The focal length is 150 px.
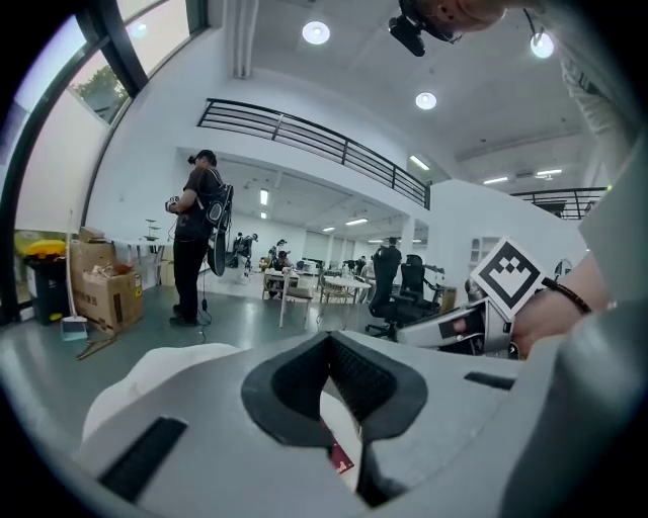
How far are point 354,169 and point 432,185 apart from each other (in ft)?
10.170

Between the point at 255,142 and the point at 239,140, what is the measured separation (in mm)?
306

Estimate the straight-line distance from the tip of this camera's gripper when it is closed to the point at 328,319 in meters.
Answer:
2.335

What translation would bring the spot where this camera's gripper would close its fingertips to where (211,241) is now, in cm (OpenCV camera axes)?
(-106.5, -20.1, 110.6)

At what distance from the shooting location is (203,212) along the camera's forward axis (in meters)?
1.150

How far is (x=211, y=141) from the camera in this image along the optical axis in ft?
6.435

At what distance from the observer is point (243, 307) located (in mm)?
2129

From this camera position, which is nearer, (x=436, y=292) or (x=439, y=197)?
(x=436, y=292)

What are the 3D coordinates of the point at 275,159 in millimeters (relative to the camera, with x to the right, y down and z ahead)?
(-905, -1794, 2440)

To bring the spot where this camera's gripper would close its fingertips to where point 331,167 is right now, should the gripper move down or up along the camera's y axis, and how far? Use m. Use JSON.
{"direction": "up", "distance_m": 1.900}

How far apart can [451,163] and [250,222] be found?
9608 mm

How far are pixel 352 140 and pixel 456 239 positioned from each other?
375.6cm

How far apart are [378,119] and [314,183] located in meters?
2.875

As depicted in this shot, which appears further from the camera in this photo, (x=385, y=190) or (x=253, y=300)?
(x=385, y=190)

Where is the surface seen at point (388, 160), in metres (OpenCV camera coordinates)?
(1.694, -2.618, 3.542)

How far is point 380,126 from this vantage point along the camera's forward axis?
11.821 feet

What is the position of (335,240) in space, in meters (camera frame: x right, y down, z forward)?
(0.492, -0.815, 7.278)

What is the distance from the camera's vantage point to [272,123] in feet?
8.143

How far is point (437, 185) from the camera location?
4.053 metres

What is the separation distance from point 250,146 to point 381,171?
312.0cm

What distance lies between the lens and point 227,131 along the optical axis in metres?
2.049

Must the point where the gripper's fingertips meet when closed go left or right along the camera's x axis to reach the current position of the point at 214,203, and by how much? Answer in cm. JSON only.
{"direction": "left", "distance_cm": 102.4}

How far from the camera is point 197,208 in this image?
112.2cm

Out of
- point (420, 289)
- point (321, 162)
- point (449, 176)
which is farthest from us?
point (449, 176)

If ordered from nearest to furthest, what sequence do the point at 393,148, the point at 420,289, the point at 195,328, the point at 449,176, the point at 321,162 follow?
the point at 195,328, the point at 420,289, the point at 321,162, the point at 393,148, the point at 449,176

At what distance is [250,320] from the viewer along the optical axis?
1745mm

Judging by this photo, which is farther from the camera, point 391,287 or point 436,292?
point 436,292
